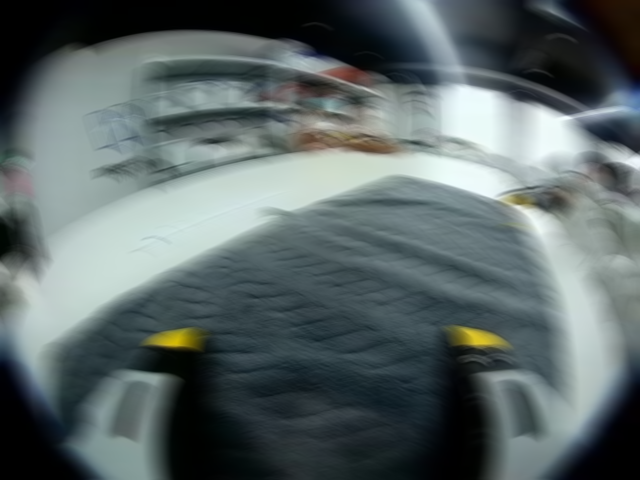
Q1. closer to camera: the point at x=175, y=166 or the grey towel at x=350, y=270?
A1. grey towel at x=350, y=270

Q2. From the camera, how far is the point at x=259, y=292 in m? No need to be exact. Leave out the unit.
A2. 0.14

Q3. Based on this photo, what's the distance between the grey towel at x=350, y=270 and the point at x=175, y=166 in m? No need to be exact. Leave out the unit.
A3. 2.21

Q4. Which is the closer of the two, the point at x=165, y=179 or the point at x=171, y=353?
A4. point at x=171, y=353

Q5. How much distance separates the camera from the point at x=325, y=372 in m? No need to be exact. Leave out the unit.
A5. 0.09

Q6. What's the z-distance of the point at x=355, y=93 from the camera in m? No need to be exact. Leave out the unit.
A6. 3.54

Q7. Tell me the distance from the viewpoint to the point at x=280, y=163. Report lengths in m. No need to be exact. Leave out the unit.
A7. 0.82

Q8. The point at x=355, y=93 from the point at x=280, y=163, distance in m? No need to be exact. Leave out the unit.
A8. 3.91

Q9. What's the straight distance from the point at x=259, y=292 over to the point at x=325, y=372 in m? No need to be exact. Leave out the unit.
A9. 0.08

